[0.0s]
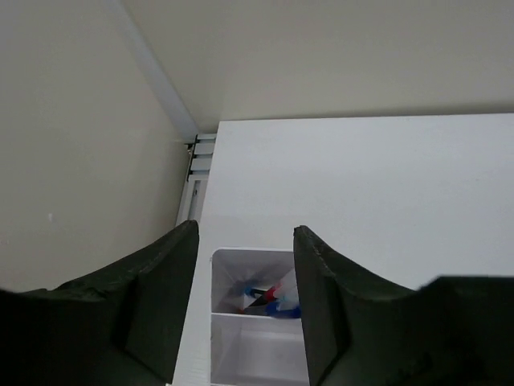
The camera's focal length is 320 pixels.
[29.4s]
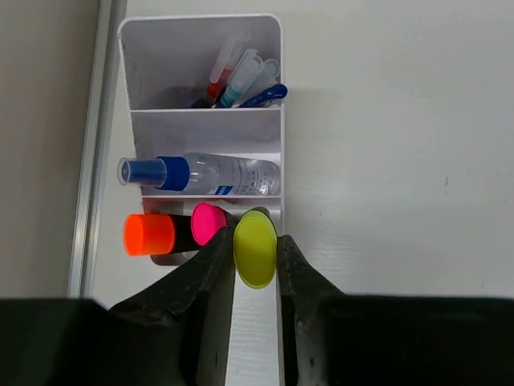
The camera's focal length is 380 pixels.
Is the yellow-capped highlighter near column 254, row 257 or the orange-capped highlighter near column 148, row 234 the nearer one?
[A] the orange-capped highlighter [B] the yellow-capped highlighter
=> [B] the yellow-capped highlighter
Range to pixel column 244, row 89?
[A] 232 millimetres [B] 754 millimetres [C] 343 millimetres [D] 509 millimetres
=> [A] 232 millimetres
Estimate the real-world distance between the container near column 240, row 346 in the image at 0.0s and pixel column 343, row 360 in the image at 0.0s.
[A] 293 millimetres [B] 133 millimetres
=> [A] 293 millimetres
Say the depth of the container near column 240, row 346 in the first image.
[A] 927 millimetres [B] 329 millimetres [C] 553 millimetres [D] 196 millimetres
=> [B] 329 millimetres
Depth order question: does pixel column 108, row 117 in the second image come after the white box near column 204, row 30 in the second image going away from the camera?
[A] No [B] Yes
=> [B] Yes
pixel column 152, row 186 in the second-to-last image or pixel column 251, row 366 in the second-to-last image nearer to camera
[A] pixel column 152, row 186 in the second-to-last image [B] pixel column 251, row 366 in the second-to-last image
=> [B] pixel column 251, row 366 in the second-to-last image
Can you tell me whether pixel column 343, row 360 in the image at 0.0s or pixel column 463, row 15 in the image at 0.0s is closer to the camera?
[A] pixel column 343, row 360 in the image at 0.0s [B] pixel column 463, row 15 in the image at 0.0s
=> [A] pixel column 343, row 360 in the image at 0.0s
